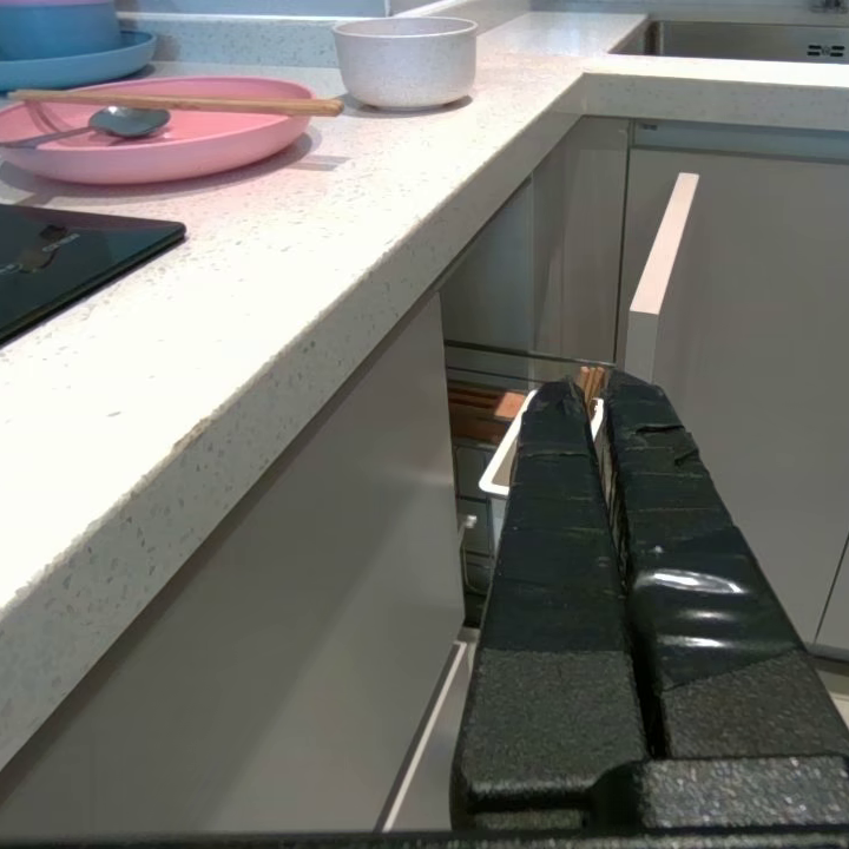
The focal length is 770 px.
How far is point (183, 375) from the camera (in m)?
0.259
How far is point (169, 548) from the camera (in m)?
0.235
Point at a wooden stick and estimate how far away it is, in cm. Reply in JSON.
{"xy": [143, 98], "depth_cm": 48.1}
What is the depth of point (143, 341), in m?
0.277
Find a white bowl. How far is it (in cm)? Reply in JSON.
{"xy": [406, 54], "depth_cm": 55.8}
